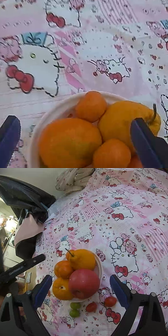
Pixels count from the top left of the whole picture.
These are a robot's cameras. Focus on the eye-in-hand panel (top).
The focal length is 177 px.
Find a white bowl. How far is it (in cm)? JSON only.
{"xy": [33, 148], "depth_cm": 21.6}
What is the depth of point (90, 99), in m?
0.23
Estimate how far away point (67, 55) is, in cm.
31.9
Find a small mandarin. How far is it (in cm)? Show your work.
Position in the image: (90, 105)
Edges: (79, 99), (103, 113)
Apparent size = √((103 - 79)² + (113 - 99)²) = 28 px
Real size ≈ 3.9 cm
Depth = focal length · real size / apparent size = 177 · 3.9 / 28 = 24.7 cm
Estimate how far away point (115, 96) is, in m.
0.27
